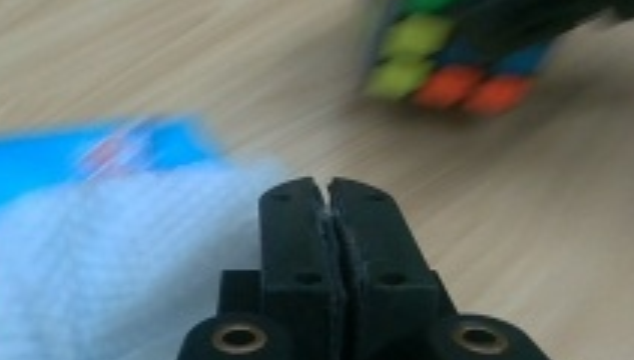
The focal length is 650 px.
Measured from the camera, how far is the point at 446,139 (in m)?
0.276

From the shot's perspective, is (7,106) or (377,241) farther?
(7,106)

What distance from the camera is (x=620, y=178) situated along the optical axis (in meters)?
0.274

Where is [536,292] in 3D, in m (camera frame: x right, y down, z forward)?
(0.077, 0.040, 0.234)

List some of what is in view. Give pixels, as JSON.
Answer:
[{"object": "white wipe", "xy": [88, 289]}]

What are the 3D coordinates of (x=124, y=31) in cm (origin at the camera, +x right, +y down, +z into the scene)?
(-8.8, -6.8, 29.5)

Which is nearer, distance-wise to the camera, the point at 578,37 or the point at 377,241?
the point at 377,241

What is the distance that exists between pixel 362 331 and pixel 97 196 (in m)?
0.096

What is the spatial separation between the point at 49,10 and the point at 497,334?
282 mm

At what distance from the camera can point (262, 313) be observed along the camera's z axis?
0.080m

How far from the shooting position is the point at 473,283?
23.3 centimetres

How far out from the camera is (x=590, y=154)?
0.921ft

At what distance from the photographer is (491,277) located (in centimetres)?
23.6

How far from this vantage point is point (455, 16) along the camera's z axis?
0.208 metres

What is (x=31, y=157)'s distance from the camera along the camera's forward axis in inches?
6.39

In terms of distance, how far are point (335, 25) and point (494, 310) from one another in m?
0.155

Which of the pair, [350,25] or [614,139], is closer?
[614,139]

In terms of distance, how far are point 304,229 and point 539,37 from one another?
5.38 inches
